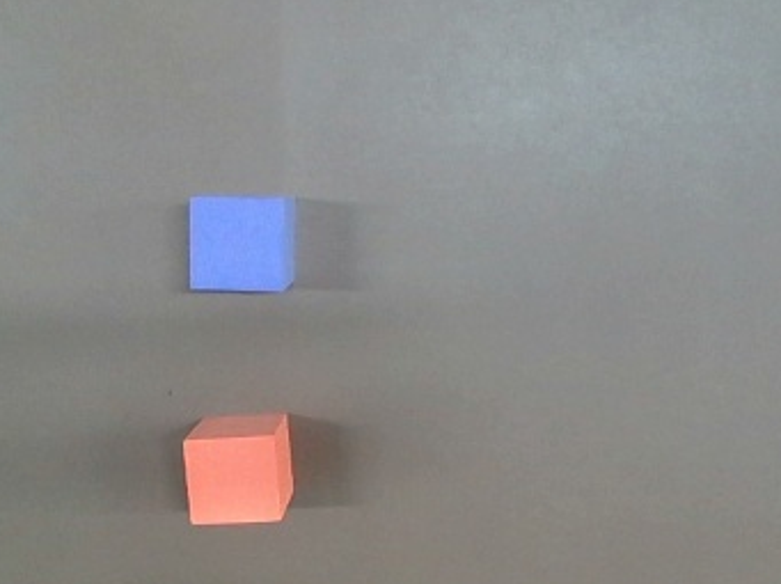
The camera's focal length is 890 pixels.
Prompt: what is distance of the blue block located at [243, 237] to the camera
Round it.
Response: 57 cm

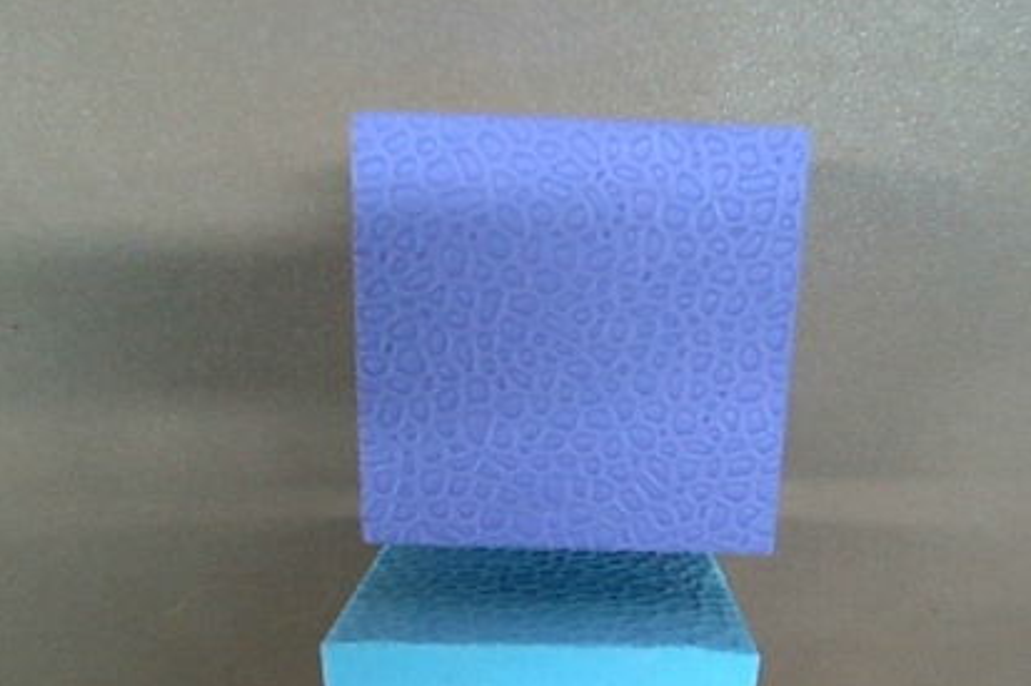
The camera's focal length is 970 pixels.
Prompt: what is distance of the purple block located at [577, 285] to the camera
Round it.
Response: 12 cm

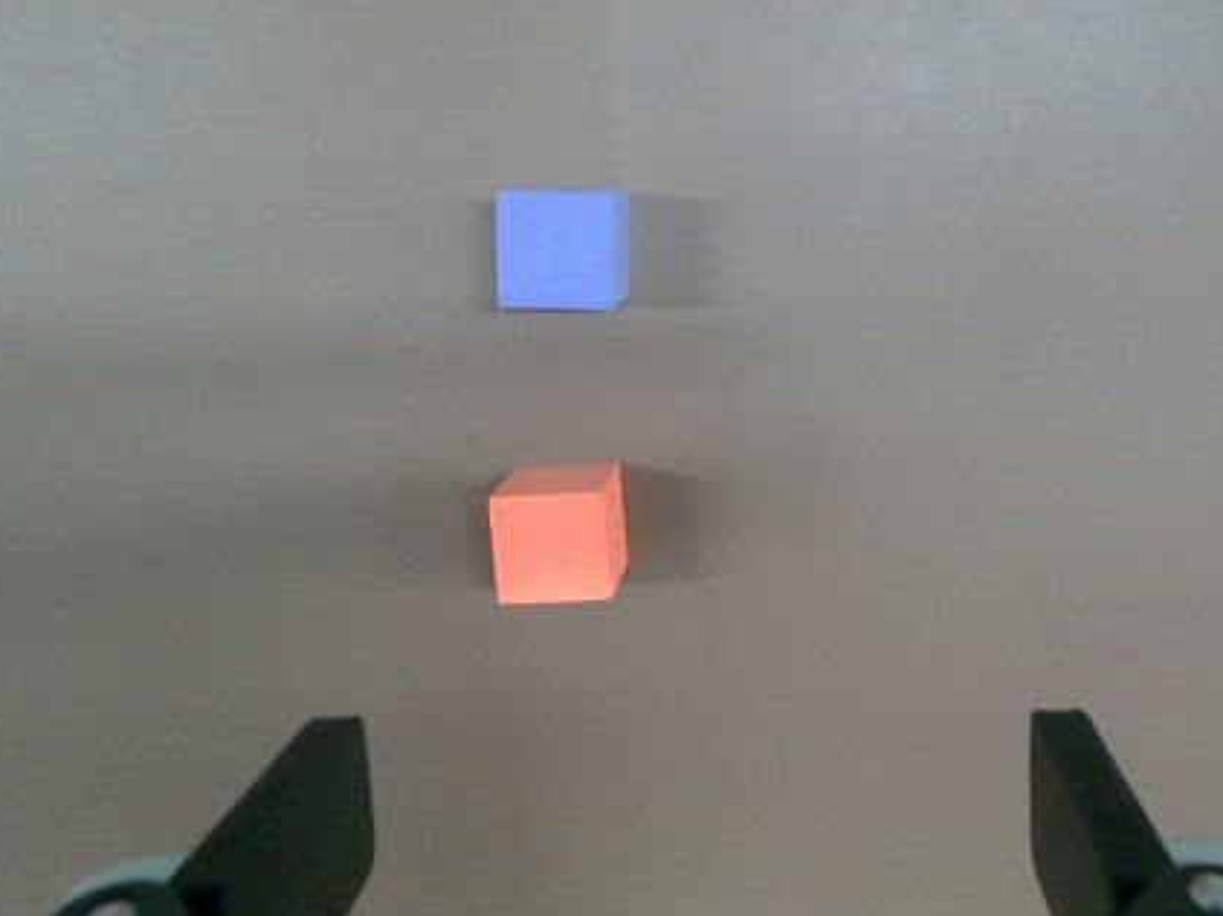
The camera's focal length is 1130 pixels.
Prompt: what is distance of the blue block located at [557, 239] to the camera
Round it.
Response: 57 cm

